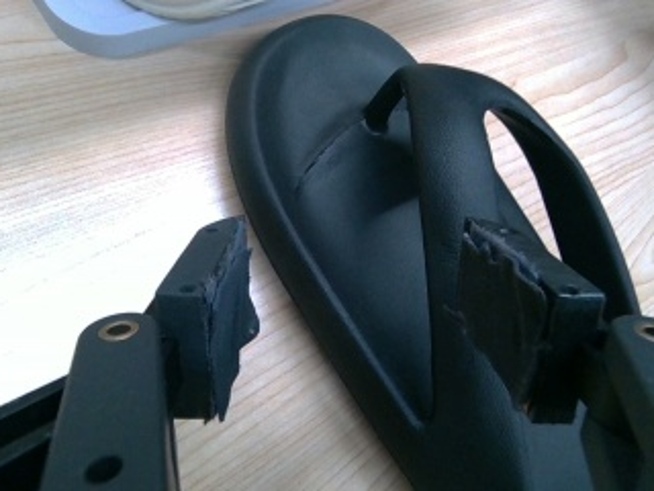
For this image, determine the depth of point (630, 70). 32.4 cm
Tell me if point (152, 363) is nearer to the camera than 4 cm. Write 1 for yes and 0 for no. 0
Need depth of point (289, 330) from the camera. 16.4 cm
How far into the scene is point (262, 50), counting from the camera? 18.1 cm
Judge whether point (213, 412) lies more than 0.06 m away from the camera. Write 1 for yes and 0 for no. 1
